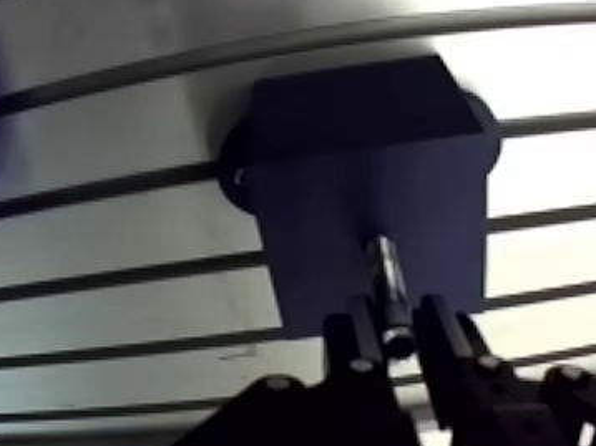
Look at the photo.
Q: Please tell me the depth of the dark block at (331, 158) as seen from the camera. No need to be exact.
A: Approximately 190 mm
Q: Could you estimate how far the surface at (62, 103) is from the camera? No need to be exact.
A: Approximately 252 mm
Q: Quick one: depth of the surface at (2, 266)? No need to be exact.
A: Approximately 298 mm
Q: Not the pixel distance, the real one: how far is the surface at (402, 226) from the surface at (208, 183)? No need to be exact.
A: Approximately 103 mm
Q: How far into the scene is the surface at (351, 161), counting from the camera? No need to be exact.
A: Approximately 190 mm
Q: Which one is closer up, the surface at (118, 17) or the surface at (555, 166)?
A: The surface at (118, 17)
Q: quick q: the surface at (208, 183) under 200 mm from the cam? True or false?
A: False
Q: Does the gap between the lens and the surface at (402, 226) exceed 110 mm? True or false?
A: True
